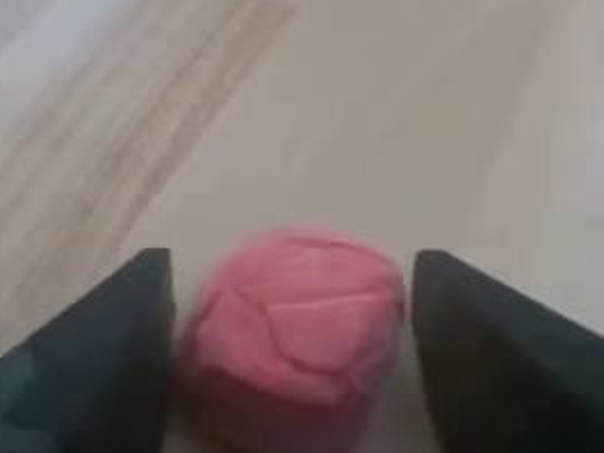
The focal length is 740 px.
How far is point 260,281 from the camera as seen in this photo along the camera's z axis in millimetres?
91

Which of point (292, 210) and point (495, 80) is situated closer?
point (292, 210)

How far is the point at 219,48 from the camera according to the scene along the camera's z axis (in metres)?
0.15

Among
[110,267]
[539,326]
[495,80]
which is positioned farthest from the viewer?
[495,80]

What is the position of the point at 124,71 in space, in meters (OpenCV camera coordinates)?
(-0.035, -0.031, 0.142)

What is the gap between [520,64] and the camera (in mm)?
149

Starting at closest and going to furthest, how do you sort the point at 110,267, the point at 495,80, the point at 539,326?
1. the point at 539,326
2. the point at 110,267
3. the point at 495,80

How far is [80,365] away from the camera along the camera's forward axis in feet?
0.23

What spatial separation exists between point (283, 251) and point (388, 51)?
0.07m

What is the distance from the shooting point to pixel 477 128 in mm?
137

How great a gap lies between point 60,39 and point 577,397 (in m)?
0.12

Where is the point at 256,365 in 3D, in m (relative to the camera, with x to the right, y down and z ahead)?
(-0.006, 0.016, 0.086)

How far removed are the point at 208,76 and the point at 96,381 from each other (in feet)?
0.29

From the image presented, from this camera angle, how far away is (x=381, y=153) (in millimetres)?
132

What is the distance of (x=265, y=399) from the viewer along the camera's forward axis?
3.41 inches

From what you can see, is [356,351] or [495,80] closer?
[356,351]

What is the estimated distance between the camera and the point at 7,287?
10.6 cm

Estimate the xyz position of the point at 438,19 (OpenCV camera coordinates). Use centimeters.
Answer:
(2.8, -4.3, 15.6)

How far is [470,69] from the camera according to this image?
0.481 ft

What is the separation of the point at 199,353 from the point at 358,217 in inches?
1.70

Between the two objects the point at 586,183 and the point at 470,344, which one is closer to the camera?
the point at 470,344

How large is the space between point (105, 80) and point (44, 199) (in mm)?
32
